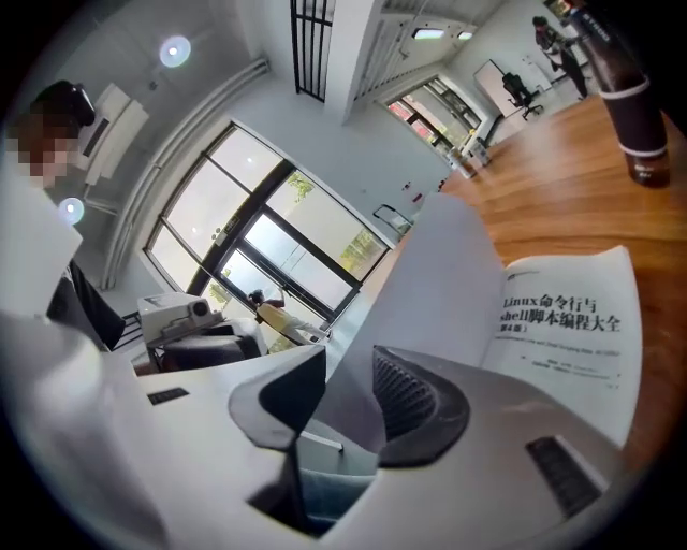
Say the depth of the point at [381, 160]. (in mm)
2618 millimeters from the camera.

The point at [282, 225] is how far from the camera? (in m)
2.754 meters, roughly.

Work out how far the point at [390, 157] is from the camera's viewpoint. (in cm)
Approximately 263.2 centimeters.

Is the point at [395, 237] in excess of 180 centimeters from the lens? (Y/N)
Y

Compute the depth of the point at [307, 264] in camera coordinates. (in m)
2.920 meters or so.

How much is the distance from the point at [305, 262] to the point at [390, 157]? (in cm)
Roughly 253.9 centimeters.

